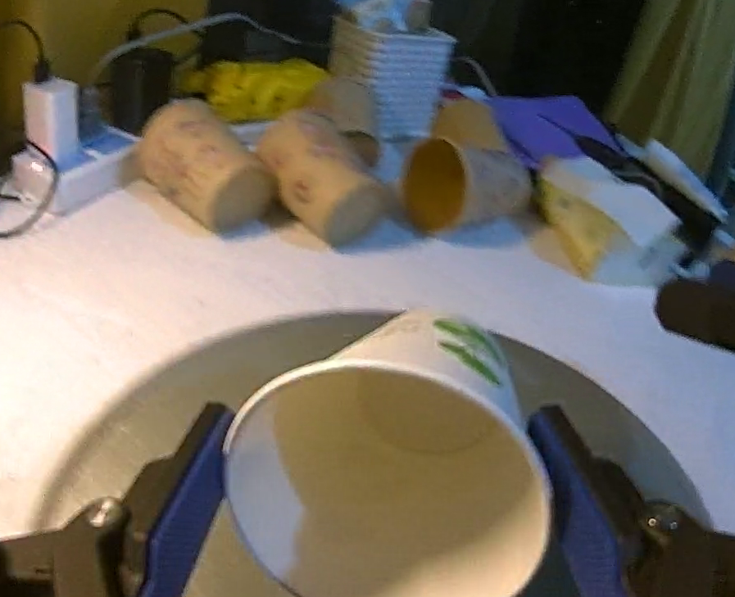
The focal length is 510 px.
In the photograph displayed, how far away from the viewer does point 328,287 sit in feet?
0.990

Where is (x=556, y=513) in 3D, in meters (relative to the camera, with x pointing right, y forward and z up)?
(0.040, 0.094, -0.046)

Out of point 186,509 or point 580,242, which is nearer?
point 186,509

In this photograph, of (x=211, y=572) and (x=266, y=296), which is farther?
(x=266, y=296)

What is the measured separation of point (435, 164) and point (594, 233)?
0.132 m

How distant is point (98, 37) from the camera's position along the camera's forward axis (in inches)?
12.79

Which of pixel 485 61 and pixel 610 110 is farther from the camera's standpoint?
pixel 485 61

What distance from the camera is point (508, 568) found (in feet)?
0.323

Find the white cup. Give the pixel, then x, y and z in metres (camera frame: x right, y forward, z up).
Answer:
[391, 478], at (0.007, 0.137, -0.052)

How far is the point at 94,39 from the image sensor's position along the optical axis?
1.060 ft

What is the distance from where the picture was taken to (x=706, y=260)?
0.431 m

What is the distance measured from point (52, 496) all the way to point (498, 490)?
167mm

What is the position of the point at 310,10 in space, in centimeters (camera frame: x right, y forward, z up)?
(-7.1, 53.6, 35.0)

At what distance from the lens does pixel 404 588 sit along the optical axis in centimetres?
11.1

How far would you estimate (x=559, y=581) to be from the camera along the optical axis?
0.172m

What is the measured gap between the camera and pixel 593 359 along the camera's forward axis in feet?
0.957

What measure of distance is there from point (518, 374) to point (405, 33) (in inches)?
13.60

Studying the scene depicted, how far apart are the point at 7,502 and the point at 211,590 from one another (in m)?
0.092
